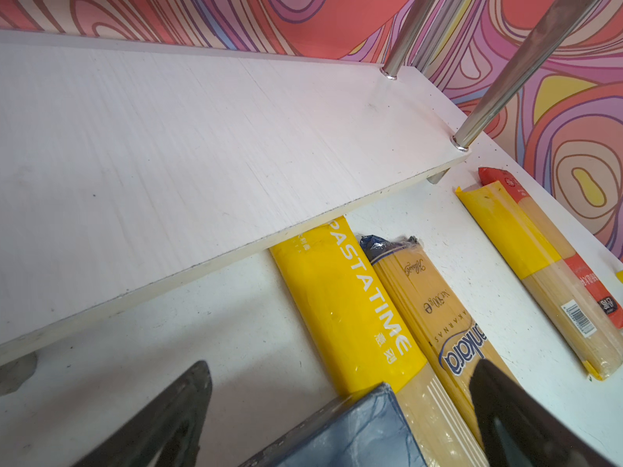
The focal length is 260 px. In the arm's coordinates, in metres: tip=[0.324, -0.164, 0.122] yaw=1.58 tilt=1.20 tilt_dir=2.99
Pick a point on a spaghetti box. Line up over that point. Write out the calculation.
Spaghetti box: at (356, 433)
Spot straight below the gripper: (275, 419)
Gap right in the image ≈ 0.025 m
Gap up in the image ≈ -0.011 m
Image right, in the arm's axes = (cos(yaw), sin(yaw)) = (cos(1.58), sin(1.58)) = (-0.009, 1.000)
Image up, in the arm's axes = (-sin(yaw), cos(yaw)) = (-1.000, -0.009)
Move = gap right × image right + gap up × image up = 0.025 × (-0.009, 1.000) + (-0.011) × (-1.000, -0.009) = (0.011, 0.025) m
Goal = tip + move = (0.324, -0.164) + (0.011, 0.025) = (0.335, -0.139) m
Distance to move = √(0.011² + 0.025²) = 0.027 m
Lined up already (within 0.02 m)? 0.027 ≥ 0.02, so no
